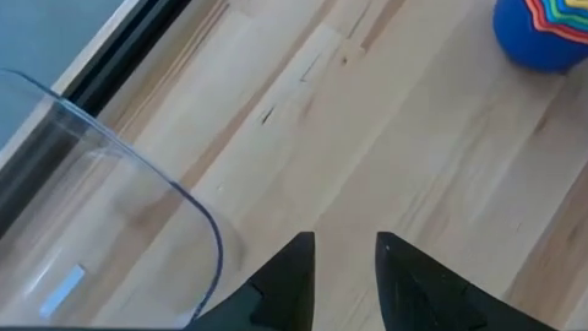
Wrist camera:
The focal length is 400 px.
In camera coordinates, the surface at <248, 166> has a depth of 296 mm.
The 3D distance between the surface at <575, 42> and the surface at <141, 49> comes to 303 mm.
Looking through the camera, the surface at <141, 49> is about 316 mm away.
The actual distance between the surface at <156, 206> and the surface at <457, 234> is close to 219 mm.
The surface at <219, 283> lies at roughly 281 mm from the camera.
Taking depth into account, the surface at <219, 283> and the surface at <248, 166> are 87 mm apart.
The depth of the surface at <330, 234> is 282 mm.
